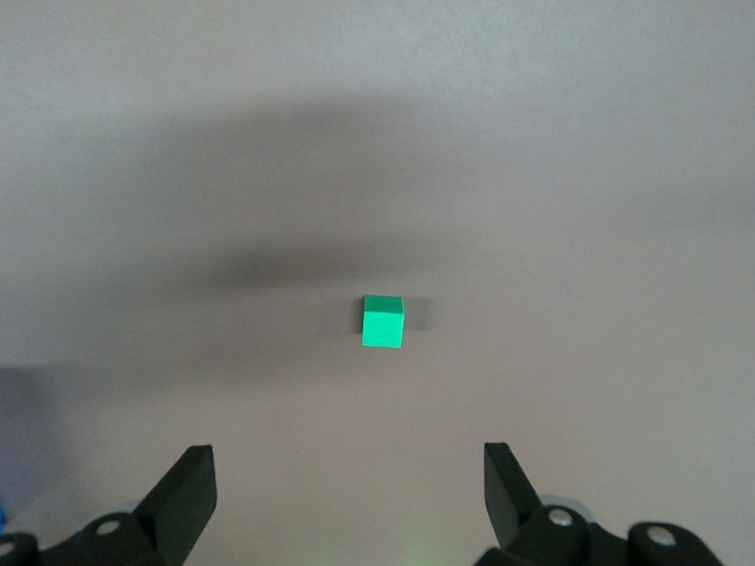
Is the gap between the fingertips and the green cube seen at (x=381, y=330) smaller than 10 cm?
Nope

